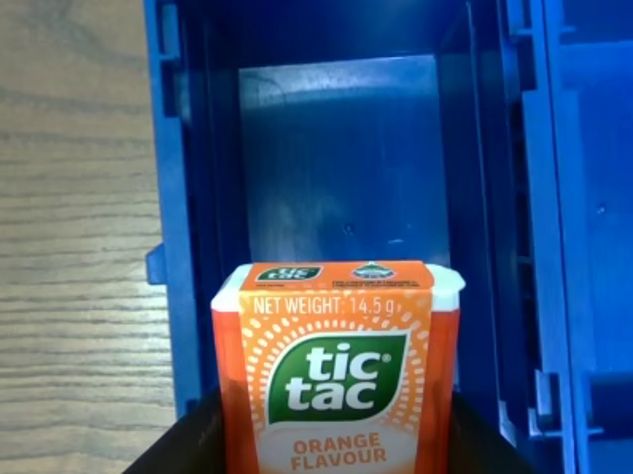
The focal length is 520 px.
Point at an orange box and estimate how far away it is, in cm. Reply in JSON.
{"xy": [334, 331], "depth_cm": 7.9}
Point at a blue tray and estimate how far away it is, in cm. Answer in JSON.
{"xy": [536, 115], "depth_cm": 12.6}
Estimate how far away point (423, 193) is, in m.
0.206
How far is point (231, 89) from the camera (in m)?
0.190
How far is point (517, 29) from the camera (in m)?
0.128
